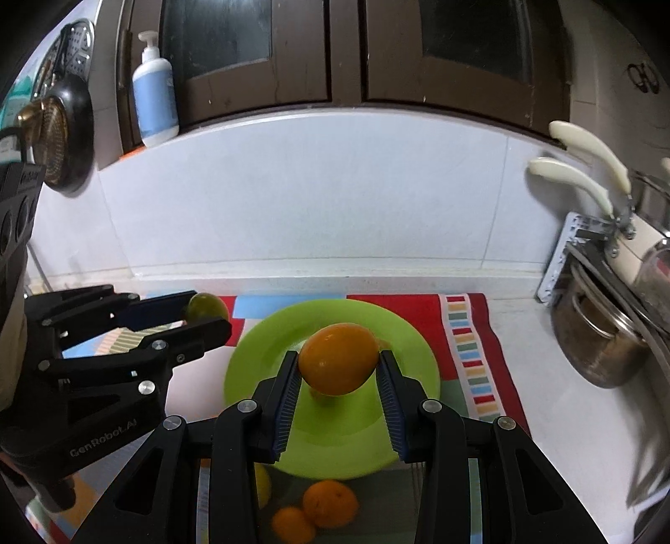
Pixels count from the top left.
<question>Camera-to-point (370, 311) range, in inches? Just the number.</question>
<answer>12.5</answer>
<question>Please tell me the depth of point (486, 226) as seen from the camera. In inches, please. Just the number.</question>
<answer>11.9</answer>
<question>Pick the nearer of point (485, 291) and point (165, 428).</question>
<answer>point (165, 428)</answer>
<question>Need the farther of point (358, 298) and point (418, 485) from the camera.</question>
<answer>point (358, 298)</answer>
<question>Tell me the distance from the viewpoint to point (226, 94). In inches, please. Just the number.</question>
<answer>10.1</answer>
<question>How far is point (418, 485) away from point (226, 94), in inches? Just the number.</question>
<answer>19.7</answer>
